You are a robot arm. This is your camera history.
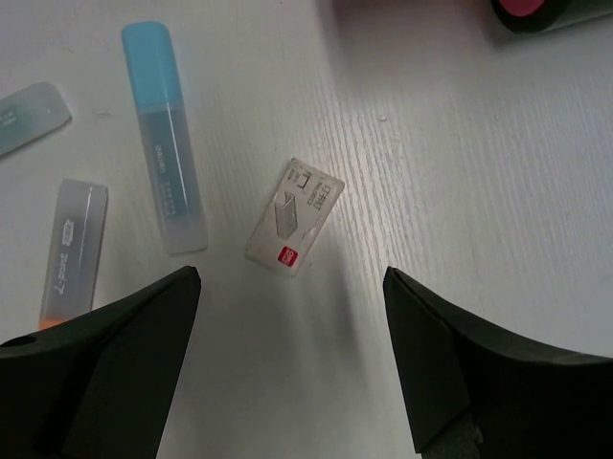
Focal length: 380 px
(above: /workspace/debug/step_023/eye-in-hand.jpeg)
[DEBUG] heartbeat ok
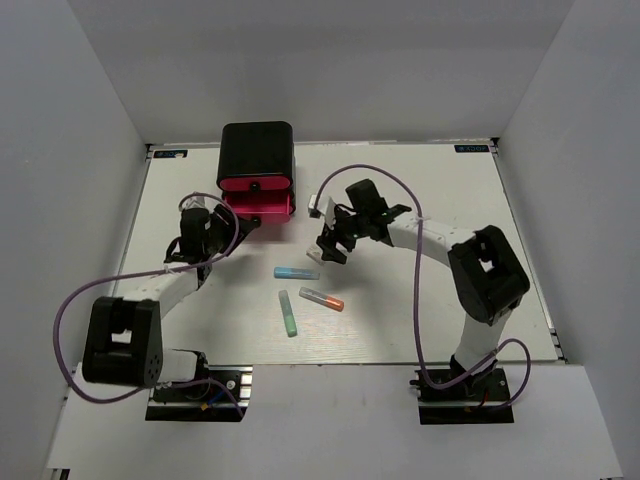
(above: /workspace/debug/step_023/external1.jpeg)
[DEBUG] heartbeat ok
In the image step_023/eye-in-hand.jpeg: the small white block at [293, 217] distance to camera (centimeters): 19.1
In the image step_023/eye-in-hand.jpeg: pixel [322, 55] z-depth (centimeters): 20.4
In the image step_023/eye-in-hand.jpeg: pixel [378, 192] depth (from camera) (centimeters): 20.7
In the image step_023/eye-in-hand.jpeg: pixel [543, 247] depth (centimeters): 21.0
